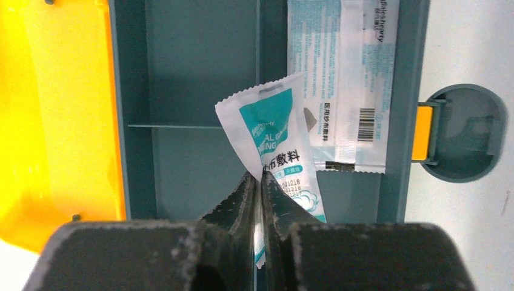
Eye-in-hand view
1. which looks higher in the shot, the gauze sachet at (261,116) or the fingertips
In the shot, the gauze sachet at (261,116) appears higher than the fingertips.
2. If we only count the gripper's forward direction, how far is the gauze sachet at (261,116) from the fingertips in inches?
It's 0.4 in.
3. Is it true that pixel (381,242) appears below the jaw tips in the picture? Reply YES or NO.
YES.
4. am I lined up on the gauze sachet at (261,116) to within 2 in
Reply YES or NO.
YES
